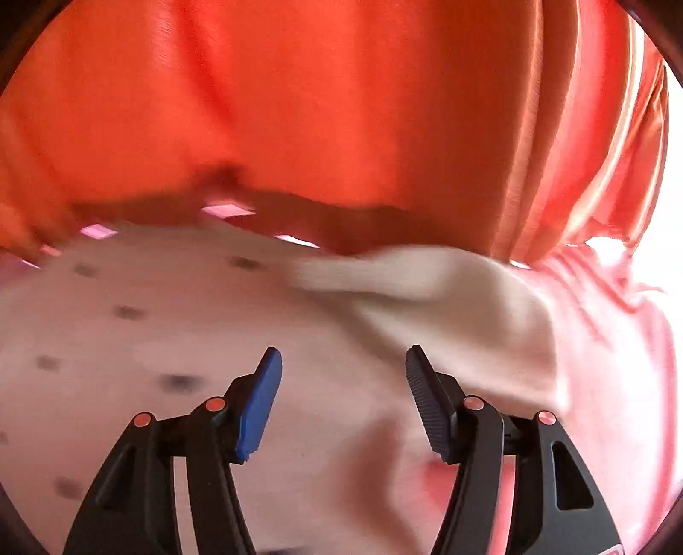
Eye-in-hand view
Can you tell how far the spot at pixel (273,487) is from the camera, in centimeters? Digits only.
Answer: 13.1
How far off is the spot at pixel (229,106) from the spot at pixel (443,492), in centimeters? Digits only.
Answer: 35.9
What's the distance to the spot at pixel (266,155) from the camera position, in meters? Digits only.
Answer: 0.218
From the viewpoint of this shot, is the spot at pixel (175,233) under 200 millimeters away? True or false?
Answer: False
